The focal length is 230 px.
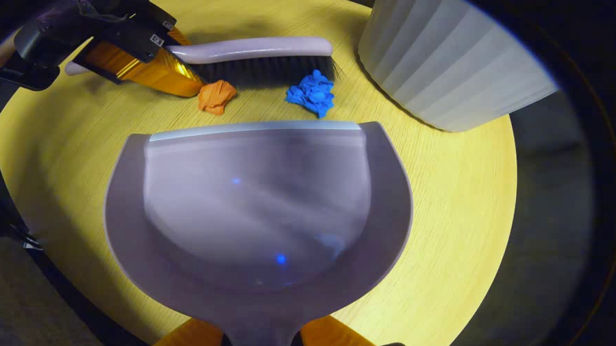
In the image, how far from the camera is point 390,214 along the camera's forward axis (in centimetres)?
15.5

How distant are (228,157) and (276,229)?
7.7 cm

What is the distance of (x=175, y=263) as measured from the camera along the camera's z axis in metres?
0.13

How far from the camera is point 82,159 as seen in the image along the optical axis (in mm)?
175

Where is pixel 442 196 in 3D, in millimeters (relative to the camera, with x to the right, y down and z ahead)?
(167, 24, 236)

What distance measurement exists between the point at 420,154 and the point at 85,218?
415 millimetres

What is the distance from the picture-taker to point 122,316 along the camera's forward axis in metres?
0.13

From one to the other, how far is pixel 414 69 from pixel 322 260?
22.7cm

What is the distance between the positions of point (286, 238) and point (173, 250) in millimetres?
91

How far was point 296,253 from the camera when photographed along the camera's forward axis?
0.16 m

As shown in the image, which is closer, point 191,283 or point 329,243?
point 191,283

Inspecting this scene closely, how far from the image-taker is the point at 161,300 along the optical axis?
3.26 inches

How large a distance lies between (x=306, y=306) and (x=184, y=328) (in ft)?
0.24

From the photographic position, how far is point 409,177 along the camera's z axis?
235mm

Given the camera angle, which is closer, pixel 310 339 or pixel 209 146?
pixel 310 339

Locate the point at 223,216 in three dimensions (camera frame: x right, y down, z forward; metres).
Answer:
(-0.066, 0.038, 0.161)

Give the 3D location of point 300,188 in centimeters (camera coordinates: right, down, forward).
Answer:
(-0.6, 1.5, 18.1)

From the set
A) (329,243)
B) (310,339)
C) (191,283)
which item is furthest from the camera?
(329,243)

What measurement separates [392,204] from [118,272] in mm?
278

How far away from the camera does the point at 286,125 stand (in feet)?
0.59

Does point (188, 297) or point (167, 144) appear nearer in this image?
point (188, 297)

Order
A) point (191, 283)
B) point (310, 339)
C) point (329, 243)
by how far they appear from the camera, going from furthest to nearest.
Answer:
point (329, 243), point (191, 283), point (310, 339)

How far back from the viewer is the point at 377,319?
0.18 m
